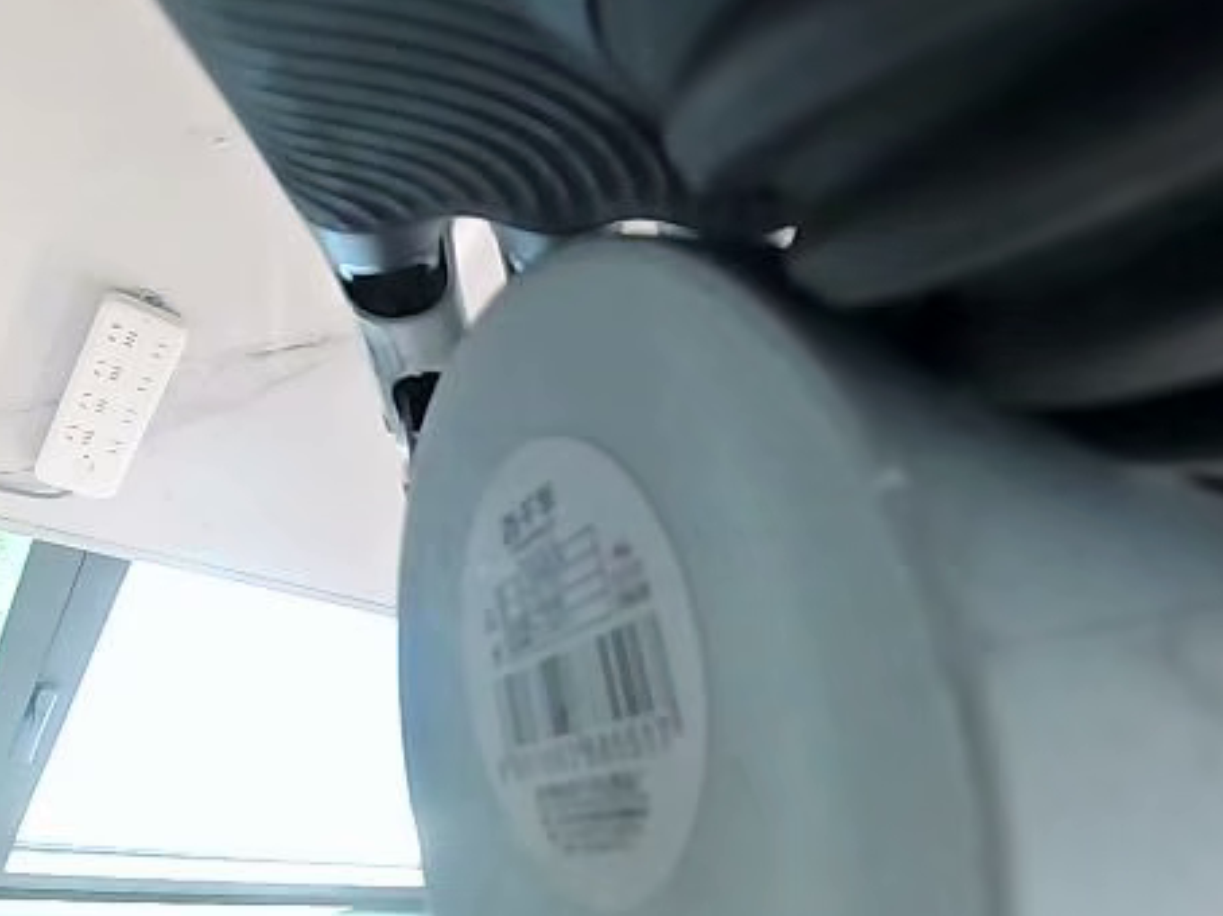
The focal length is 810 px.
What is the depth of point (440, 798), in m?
0.10
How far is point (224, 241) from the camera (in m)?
0.66
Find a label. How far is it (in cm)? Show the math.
Position in the image: (580, 623)
Opposite edges: (543, 439), (626, 906)
Size in pixels = √((626 - 543)² + (906 - 439)²) = 474 px
Real size ≈ 4.5 cm
Distance = focal length · real size / size in pixels = 810 · 4.5 / 474 = 7.7 cm
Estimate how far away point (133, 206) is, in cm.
62.8
